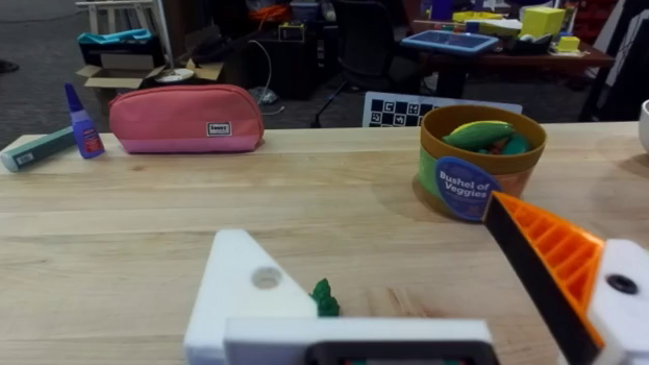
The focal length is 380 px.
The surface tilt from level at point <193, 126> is 78 deg.
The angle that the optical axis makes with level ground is 33 deg.
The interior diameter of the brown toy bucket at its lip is 0.132 m.
